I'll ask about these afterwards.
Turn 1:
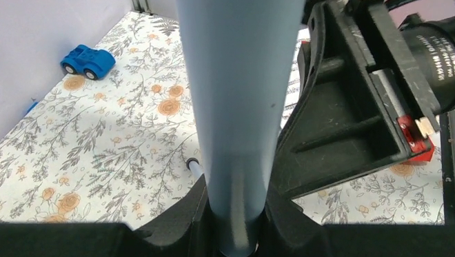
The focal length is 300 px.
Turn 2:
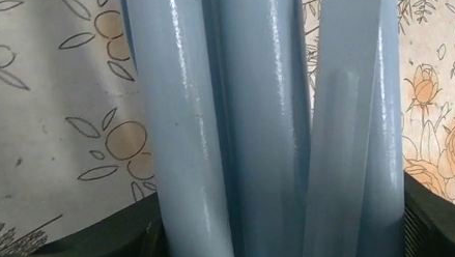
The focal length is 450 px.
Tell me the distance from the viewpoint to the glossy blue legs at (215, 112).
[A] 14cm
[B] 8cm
B
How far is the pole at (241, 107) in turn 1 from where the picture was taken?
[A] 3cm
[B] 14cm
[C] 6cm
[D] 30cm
C
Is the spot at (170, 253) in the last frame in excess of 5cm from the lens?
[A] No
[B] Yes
B
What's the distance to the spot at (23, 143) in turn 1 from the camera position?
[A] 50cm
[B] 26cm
A
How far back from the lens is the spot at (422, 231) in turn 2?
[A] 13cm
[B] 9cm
B
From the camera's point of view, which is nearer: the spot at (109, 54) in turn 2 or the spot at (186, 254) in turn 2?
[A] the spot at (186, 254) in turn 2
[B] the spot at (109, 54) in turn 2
A
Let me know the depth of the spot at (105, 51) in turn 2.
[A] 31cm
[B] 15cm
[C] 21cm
B
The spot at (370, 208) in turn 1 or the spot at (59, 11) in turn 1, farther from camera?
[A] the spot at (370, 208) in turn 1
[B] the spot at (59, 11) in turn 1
B
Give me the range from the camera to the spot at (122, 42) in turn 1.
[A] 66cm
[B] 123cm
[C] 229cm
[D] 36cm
A
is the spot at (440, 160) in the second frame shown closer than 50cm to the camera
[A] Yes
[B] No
A
